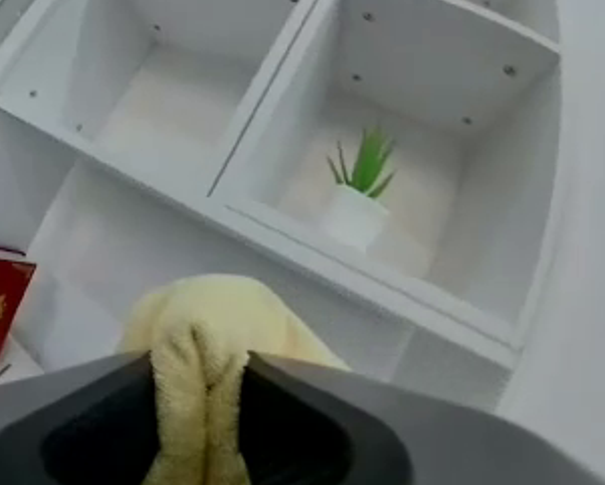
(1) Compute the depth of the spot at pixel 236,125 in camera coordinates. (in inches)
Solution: 10.0 inches
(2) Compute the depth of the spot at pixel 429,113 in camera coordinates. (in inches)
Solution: 18.7 inches
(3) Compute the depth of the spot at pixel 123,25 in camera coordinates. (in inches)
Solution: 16.8 inches
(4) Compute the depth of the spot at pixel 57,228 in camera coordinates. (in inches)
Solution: 20.3 inches
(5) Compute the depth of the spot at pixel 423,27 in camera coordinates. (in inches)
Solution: 12.6 inches
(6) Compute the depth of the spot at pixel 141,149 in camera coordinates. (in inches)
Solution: 20.1 inches
